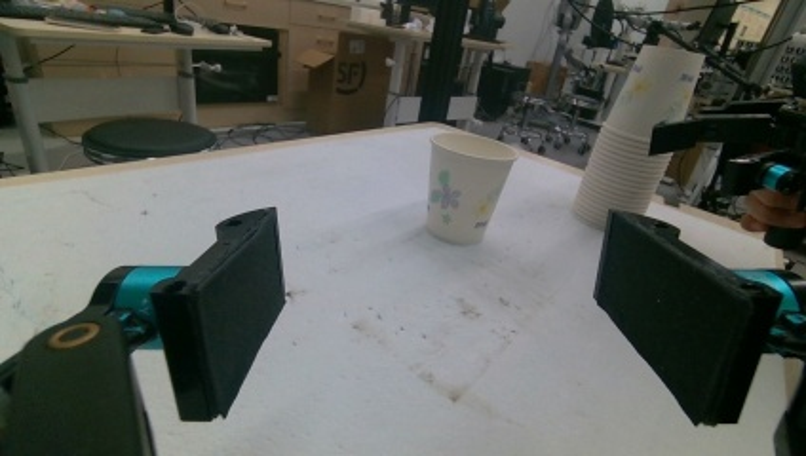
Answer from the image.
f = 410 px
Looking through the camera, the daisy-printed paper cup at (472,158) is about 31 cm away.
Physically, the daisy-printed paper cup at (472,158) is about 10 cm in length.
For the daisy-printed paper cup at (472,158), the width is 6 cm.
